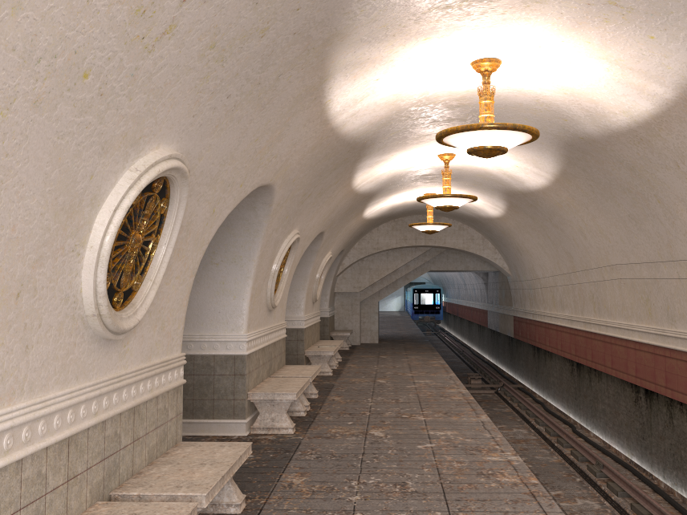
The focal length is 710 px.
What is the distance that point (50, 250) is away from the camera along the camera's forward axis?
3.52m

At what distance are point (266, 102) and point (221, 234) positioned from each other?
3336 mm

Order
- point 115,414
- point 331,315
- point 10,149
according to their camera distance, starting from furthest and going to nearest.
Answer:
point 331,315
point 115,414
point 10,149

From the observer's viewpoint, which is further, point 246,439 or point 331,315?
point 331,315

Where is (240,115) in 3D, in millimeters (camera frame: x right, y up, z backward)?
(-751, 1033, -5189)

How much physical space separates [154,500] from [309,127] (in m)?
3.77

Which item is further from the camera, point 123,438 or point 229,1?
point 123,438

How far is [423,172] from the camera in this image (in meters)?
13.3

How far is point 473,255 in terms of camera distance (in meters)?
22.0

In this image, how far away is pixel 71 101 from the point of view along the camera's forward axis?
3.13 metres

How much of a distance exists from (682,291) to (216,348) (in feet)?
19.5

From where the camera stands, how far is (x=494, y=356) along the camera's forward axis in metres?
26.5

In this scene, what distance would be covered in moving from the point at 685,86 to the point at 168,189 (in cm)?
447

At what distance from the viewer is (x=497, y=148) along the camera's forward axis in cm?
671

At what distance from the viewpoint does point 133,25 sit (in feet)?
10.5

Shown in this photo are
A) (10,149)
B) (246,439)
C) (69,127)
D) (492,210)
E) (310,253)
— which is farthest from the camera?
(492,210)

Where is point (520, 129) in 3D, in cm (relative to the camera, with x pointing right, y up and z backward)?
(163, 118, -647)

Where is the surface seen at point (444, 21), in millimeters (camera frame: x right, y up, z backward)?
(820, 1925, -5719)

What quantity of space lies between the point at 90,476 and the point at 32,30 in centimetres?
268

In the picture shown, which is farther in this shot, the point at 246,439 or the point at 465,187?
the point at 465,187

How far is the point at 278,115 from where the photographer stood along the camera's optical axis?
593 cm

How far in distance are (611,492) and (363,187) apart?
6.27m

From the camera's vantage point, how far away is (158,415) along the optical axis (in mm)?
5476
